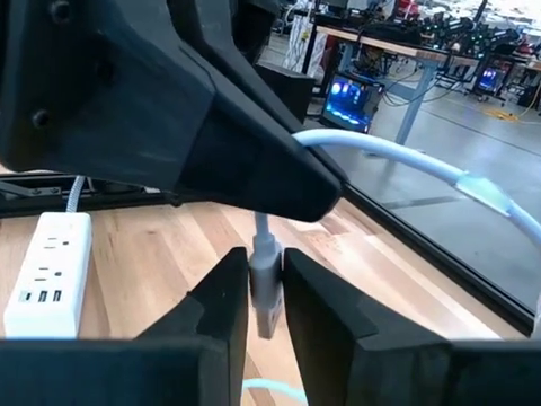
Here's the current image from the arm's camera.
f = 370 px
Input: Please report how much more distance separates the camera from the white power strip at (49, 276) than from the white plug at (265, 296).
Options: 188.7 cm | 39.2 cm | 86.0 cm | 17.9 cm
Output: 17.9 cm
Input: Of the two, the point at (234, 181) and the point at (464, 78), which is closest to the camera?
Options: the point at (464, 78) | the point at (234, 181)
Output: the point at (234, 181)
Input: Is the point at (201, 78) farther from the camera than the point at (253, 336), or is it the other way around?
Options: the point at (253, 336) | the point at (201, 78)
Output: the point at (253, 336)
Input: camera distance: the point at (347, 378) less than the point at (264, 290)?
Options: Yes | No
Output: Yes
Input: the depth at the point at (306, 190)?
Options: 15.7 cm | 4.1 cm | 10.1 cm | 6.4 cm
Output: 10.1 cm
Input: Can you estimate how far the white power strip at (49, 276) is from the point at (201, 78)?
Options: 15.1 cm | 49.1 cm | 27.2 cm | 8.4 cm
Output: 27.2 cm
